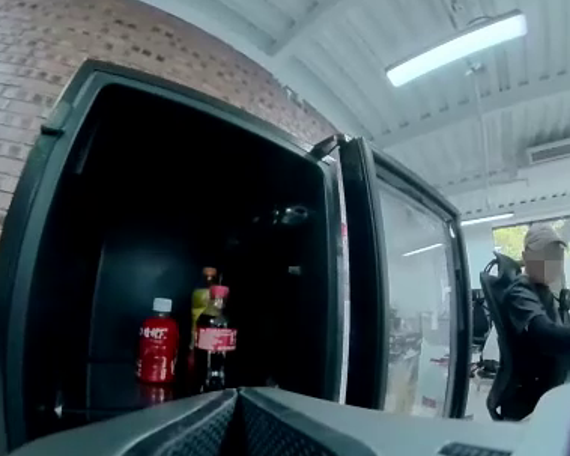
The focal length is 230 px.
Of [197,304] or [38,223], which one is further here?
[197,304]

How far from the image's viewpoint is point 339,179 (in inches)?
14.47

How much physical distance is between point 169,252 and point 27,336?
37.9cm

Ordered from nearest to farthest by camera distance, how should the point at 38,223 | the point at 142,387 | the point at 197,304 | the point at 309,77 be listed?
the point at 38,223 < the point at 142,387 < the point at 197,304 < the point at 309,77

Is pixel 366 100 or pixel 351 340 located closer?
pixel 351 340

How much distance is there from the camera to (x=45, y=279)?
124 millimetres

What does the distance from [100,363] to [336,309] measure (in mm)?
445

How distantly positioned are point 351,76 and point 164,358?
2680 mm

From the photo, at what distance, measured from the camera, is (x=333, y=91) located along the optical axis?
2.31 metres

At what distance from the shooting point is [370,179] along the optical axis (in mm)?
322

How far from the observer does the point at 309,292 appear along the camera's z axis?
320 millimetres

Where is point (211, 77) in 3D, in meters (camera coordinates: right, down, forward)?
(-0.392, -0.925, 1.243)

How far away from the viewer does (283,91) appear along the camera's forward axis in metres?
1.80

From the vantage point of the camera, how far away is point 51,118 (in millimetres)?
140

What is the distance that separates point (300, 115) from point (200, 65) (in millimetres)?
896

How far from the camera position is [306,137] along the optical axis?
1.85 m

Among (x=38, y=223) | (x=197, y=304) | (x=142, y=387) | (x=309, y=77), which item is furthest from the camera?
(x=309, y=77)

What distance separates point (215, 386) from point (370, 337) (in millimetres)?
214

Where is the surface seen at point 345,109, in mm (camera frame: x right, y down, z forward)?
(683, -1301, 2479)

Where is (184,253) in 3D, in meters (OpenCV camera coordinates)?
(-0.227, 0.053, 0.479)

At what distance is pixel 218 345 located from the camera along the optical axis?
0.865 feet

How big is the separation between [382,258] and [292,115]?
1767mm

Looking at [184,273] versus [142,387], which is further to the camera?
[184,273]
